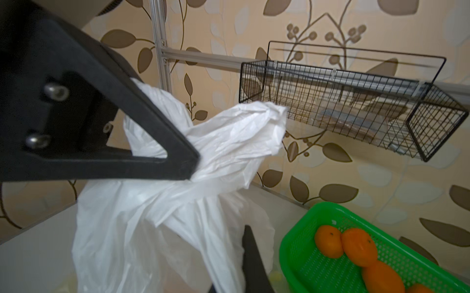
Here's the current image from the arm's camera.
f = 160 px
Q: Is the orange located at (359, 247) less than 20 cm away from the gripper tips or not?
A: No
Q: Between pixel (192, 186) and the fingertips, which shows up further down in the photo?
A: The fingertips
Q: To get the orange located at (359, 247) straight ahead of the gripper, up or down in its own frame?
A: Down
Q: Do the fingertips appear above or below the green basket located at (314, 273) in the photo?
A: Above
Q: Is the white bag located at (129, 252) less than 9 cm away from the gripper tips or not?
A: Yes
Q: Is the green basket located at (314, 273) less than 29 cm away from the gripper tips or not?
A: No
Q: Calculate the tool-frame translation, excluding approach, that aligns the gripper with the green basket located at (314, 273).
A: Right: 18.5 cm / down: 36.3 cm
